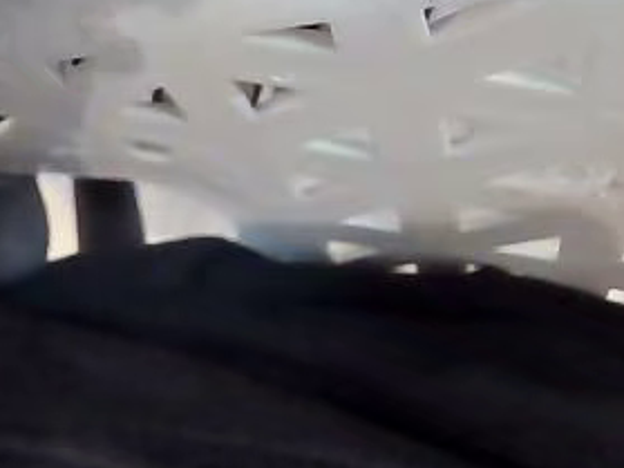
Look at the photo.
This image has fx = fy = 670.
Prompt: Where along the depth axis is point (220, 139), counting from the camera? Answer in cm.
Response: 8.7 cm

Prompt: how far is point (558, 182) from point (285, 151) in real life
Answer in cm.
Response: 3.5 cm

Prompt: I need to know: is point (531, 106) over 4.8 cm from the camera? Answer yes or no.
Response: yes

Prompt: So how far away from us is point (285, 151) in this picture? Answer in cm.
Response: 8.7 cm

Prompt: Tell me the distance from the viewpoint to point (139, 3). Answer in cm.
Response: 6.4 cm

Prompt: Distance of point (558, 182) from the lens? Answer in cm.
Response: 9.5 cm

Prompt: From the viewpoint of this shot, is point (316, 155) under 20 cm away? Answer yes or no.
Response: yes

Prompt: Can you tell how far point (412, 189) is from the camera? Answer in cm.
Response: 9.9 cm

